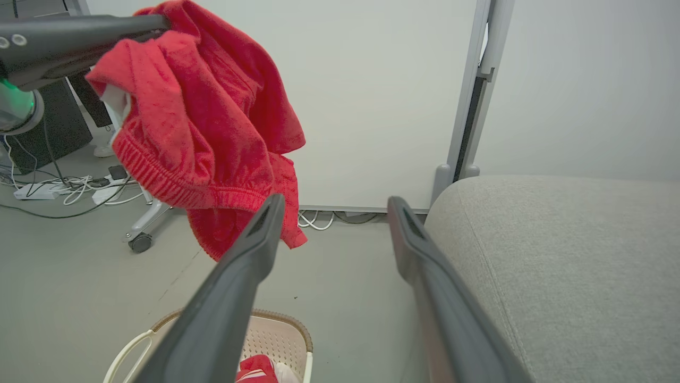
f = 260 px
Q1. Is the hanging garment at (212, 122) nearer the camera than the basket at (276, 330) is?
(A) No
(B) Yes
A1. B

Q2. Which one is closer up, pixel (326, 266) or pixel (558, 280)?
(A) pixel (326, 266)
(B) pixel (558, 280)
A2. B

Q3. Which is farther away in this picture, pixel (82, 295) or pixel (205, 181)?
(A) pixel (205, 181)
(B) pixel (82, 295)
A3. B

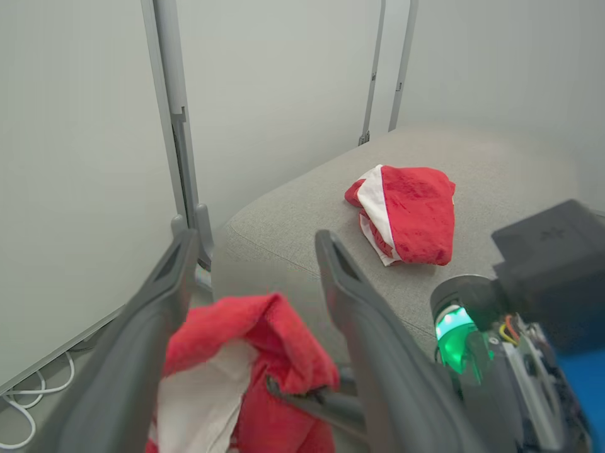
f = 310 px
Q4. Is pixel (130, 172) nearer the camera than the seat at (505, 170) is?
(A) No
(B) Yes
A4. B

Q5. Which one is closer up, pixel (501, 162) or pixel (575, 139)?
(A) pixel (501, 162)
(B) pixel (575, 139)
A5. A

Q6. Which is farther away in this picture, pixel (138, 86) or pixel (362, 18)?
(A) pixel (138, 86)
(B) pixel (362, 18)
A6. B

